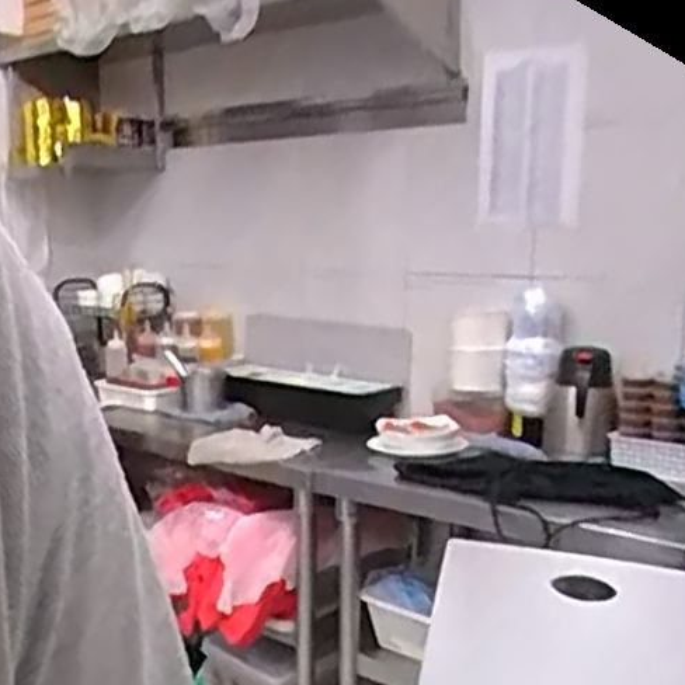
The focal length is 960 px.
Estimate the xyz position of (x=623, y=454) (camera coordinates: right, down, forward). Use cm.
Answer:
(42.0, 16.9, 145.7)

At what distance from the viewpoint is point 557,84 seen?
1519 millimetres

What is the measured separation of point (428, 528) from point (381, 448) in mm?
230

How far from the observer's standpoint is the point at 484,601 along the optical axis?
128.9 cm

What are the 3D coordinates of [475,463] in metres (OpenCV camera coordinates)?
(0.200, 0.185, 1.458)

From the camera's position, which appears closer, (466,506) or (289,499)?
(466,506)

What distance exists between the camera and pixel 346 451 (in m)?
1.671

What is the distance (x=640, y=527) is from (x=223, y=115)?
160.5 centimetres

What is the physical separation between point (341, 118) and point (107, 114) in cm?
50.2

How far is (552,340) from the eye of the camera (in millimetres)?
1521

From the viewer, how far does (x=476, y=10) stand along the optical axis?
60.60 inches

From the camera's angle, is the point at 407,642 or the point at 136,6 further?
the point at 136,6

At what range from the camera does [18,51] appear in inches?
80.67

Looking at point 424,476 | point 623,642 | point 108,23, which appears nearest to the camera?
point 623,642

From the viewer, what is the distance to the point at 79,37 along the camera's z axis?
1.911 meters

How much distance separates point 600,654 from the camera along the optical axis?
118.4cm

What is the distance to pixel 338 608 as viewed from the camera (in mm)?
1602

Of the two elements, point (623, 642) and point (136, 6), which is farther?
point (136, 6)

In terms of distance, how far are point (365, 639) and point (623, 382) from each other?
58.5cm

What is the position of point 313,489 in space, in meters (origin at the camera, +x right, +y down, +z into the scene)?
(-0.047, 0.241, 1.561)

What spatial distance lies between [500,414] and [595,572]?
523mm

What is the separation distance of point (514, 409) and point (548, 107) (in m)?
0.486

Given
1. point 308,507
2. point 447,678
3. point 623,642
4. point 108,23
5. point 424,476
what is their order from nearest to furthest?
point 623,642 → point 447,678 → point 424,476 → point 308,507 → point 108,23
